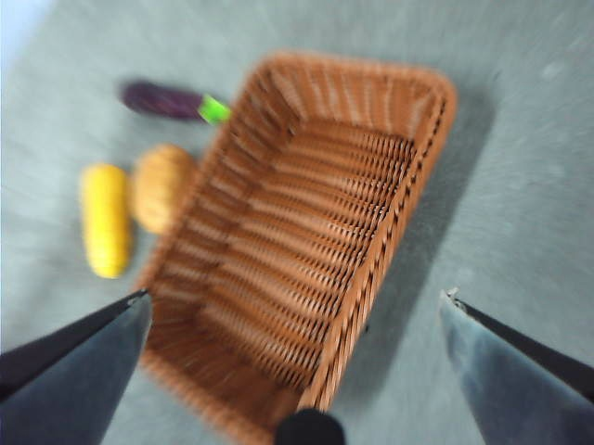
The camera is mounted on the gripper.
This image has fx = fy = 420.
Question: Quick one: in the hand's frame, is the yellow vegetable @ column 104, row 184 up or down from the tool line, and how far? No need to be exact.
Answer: down: 6 centimeters

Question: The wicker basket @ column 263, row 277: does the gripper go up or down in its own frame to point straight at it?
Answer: down

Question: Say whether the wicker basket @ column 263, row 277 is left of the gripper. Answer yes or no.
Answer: yes

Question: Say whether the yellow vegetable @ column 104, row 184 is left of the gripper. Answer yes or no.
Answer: yes

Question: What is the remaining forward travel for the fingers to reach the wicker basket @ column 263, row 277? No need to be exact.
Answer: 22 centimeters

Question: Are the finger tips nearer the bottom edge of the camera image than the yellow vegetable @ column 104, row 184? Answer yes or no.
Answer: yes

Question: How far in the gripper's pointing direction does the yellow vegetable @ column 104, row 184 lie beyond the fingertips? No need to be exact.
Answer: 32 centimeters

